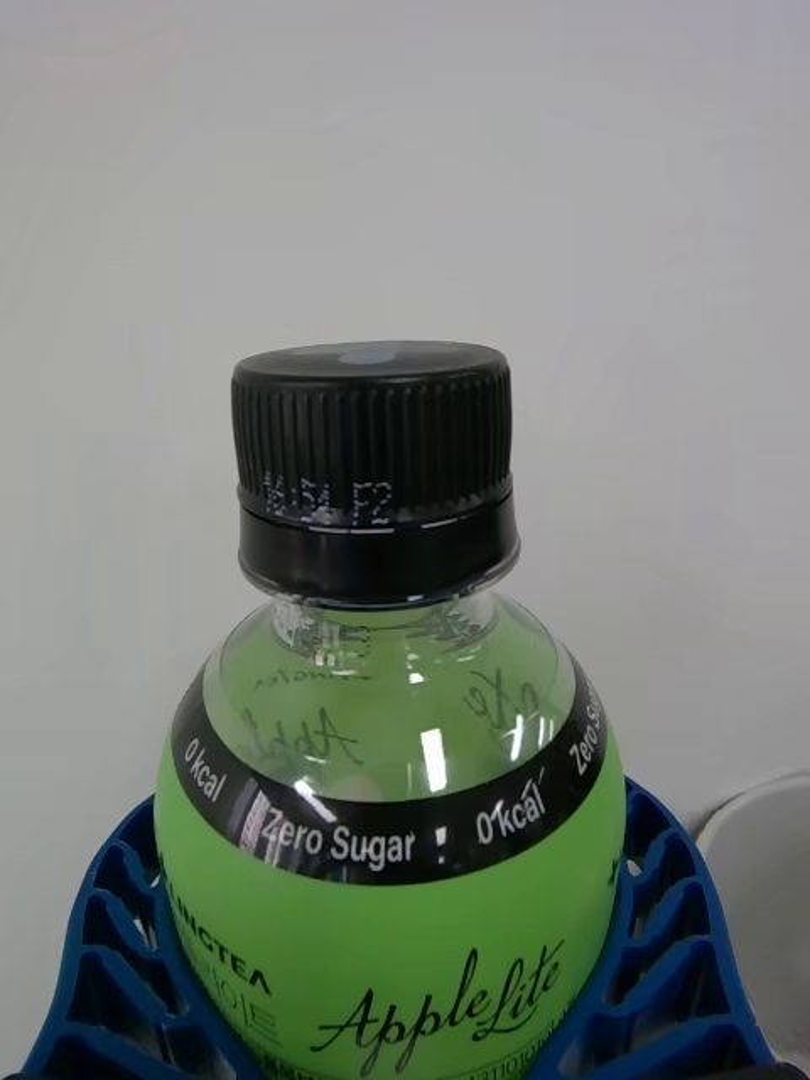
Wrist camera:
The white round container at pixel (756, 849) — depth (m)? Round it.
0.38 m

